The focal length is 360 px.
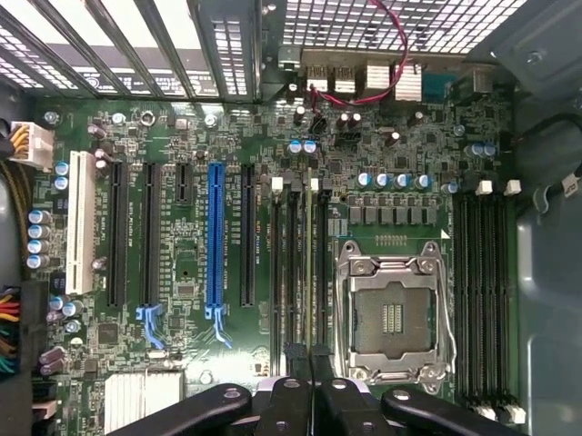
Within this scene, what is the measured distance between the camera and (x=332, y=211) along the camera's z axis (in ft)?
0.79

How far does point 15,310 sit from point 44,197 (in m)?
0.07

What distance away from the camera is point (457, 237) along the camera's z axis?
0.24 metres

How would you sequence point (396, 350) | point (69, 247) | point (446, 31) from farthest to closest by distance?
point (396, 350) → point (69, 247) → point (446, 31)

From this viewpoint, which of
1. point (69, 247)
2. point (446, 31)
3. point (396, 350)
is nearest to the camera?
point (446, 31)

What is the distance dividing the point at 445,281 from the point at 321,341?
0.10 meters

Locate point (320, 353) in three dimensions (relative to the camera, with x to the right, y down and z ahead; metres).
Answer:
(0.011, 0.048, 0.129)

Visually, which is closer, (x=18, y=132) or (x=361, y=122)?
(x=18, y=132)

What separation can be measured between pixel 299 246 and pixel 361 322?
0.07 metres

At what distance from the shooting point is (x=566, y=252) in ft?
0.71

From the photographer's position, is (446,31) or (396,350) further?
(396,350)

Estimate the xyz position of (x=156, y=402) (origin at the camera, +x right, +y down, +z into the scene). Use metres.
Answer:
(-0.082, 0.112, 0.219)

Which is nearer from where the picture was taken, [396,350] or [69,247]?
[69,247]

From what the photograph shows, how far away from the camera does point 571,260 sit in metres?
0.21

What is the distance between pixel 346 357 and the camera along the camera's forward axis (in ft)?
0.77

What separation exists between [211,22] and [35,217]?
0.16 metres

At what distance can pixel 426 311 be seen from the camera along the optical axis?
9.50 inches

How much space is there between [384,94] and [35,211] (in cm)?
22.9

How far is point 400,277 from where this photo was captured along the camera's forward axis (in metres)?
0.24

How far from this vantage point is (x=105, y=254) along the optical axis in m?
0.23

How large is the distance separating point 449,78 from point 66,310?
0.947 ft

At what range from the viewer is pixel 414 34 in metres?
0.20

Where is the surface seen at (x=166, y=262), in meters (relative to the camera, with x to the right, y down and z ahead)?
(-0.080, 0.026, 0.232)
